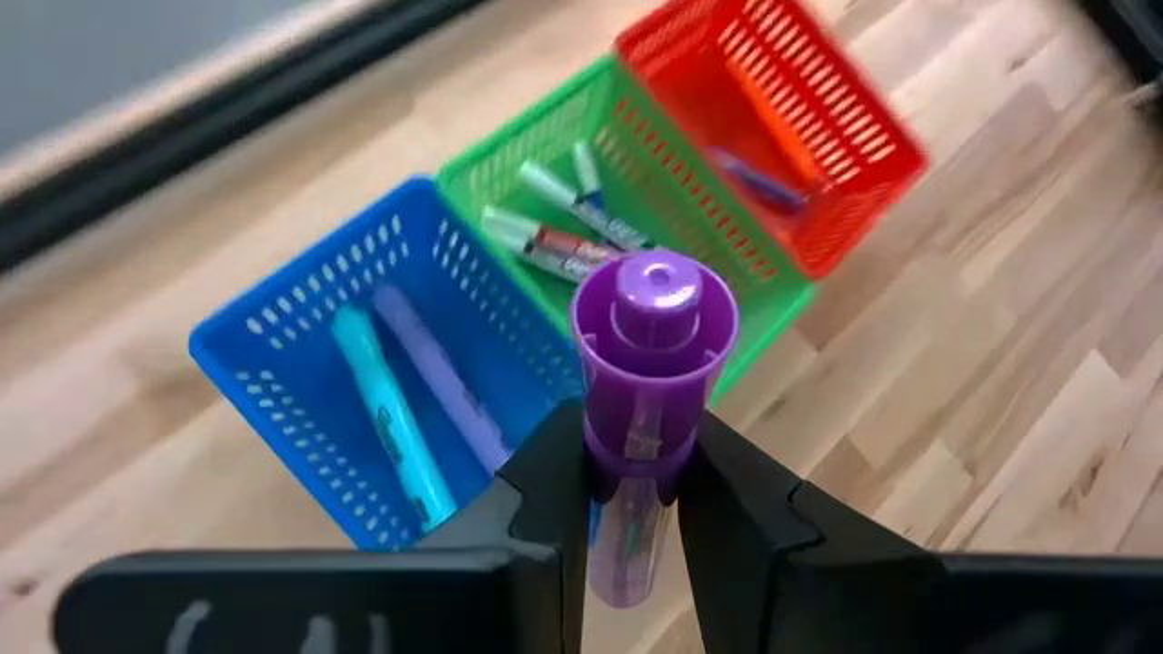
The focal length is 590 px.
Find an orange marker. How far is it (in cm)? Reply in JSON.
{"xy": [776, 126], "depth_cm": 35.3}
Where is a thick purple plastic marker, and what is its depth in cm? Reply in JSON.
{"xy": [651, 311], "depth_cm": 6.7}
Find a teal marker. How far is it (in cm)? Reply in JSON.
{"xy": [353, 329], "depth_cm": 26.4}
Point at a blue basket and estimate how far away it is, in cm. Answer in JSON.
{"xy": [264, 351], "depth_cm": 25.2}
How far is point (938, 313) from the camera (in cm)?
37.2
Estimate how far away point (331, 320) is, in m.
0.270
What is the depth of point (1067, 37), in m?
0.451
